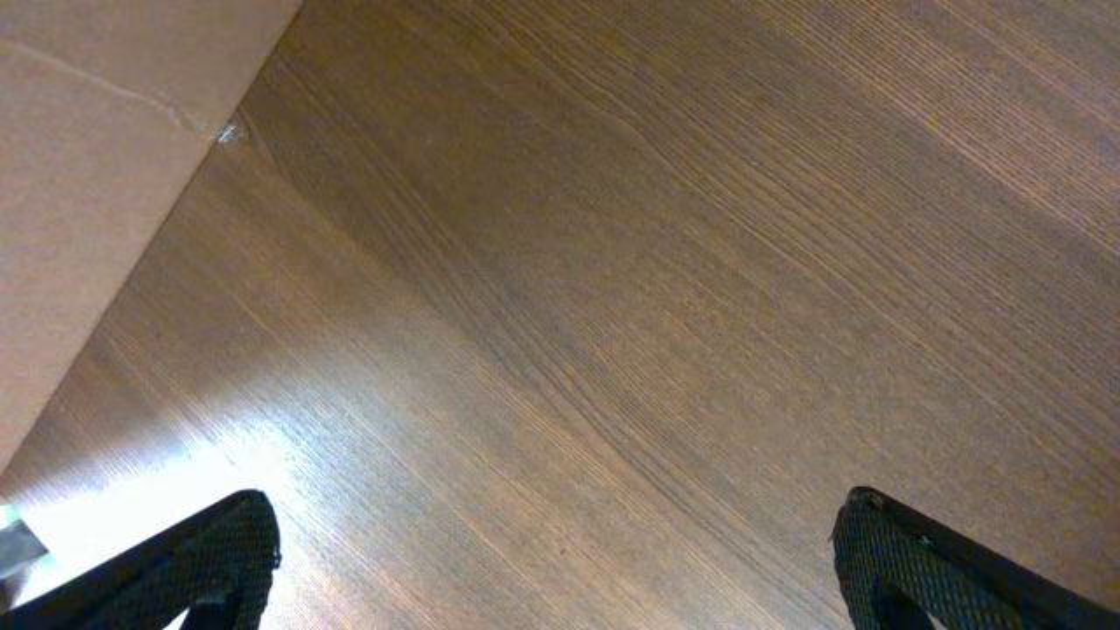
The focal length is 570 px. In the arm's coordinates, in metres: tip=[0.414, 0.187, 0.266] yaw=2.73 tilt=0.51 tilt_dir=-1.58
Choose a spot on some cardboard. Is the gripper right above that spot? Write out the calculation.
Cardboard: at (126, 70)
Where the gripper would land: (654, 375)
Offset right in the image ≈ -0.330 m
Offset up in the image ≈ 0.192 m
Image right, in the arm's axes = (cos(yaw), sin(yaw)) = (cos(2.73), sin(2.73)) = (-0.916, 0.400)
Image up, in the arm's axes = (-sin(yaw), cos(yaw)) = (-0.400, -0.916)
Move = offset right × image right + offset up × image up = -0.330 × (-0.916, 0.400) + 0.192 × (-0.400, -0.916) = (0.225, -0.308) m
New position = tip + move = (0.414, 0.187) + (0.225, -0.308) = (0.639, -0.121) m
Length of the move = √(0.225² + (-0.308)²) = 0.381 m
Lined up (within 0.02 m)? 0.381 ≥ 0.02, so no
